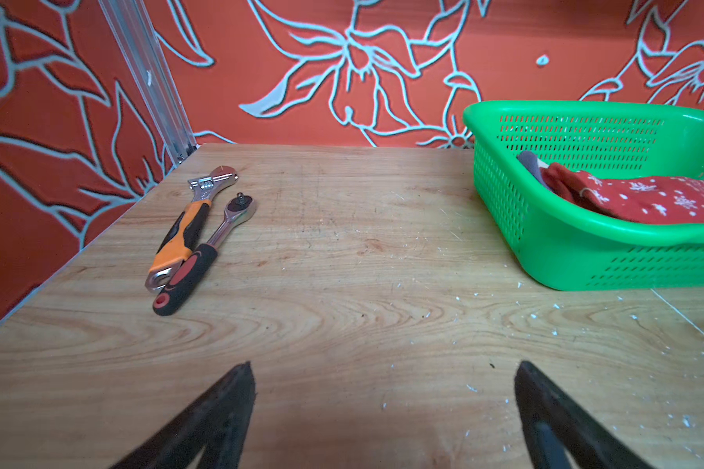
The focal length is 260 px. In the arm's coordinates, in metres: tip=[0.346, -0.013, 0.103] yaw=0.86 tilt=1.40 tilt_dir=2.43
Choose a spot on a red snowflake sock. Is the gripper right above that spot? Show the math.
Red snowflake sock: pixel (666, 200)
Going straight down, the gripper lands at: (375, 458)
Gap right in the picture ≈ 0.252 m
Gap up in the picture ≈ 0.151 m
Picture right, in the arm's axes = (cos(yaw), sin(yaw)) = (cos(0.86), sin(0.86)) = (0.652, 0.758)
Picture up, in the arm's axes = (-sin(yaw), cos(yaw)) = (-0.758, 0.652)
Move = gap right × picture right + gap up × picture up = 0.252 × (0.652, 0.758) + 0.151 × (-0.758, 0.652) = (0.050, 0.289) m
Goal = tip + move = (0.346, -0.013) + (0.050, 0.289) = (0.396, 0.276) m
Distance to move = √(0.050² + 0.289²) = 0.293 m
Lined up (within 0.02 m)? 0.293 ≥ 0.02, so no
